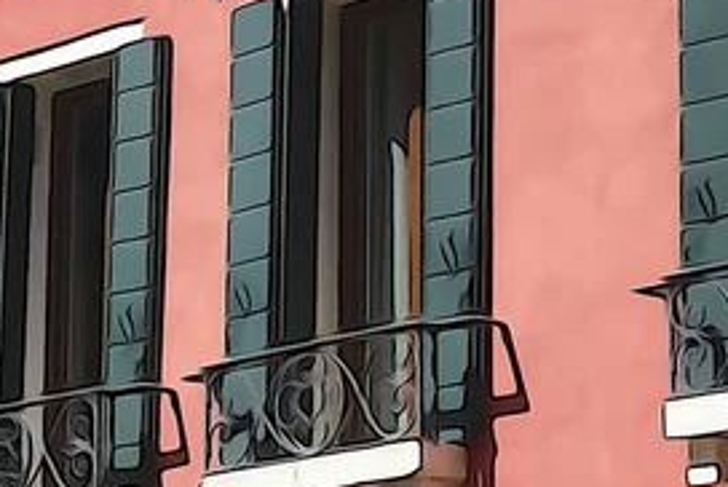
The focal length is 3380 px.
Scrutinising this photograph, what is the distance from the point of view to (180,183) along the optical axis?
13.7 m

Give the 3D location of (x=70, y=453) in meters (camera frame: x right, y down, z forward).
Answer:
(-1.19, 0.85, 13.71)

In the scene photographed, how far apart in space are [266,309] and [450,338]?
0.95 metres

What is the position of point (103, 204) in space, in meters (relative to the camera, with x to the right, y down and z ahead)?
(-1.11, -0.17, 14.41)

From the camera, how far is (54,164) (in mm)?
14479

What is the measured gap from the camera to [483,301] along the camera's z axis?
40.2 feet

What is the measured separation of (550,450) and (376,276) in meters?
1.42

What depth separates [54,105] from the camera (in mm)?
14616

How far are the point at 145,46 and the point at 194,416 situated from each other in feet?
5.14

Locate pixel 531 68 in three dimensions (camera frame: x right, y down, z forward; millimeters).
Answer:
(605, -634, 12268)

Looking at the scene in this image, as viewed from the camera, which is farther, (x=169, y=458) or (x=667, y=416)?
(x=169, y=458)

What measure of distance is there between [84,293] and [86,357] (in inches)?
11.2

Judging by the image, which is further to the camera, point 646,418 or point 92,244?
point 92,244

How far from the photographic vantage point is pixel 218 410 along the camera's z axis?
13053 mm

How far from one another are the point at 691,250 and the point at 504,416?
1.15m

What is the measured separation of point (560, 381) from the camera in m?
12.0

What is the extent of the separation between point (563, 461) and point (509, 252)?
82 cm

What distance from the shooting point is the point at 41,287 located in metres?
14.4

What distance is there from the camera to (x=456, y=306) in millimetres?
12293

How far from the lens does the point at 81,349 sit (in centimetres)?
1435

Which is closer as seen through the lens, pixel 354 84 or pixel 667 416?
pixel 667 416
